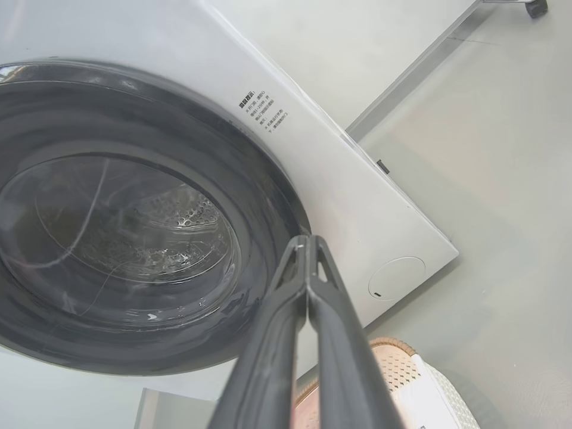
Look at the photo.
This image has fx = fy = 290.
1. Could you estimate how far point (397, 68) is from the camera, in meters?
0.908
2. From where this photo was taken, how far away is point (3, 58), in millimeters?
298
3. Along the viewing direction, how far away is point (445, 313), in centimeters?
49.5
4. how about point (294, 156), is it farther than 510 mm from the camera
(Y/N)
N
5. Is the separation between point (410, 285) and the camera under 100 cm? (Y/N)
Y
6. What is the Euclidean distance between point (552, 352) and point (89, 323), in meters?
0.693
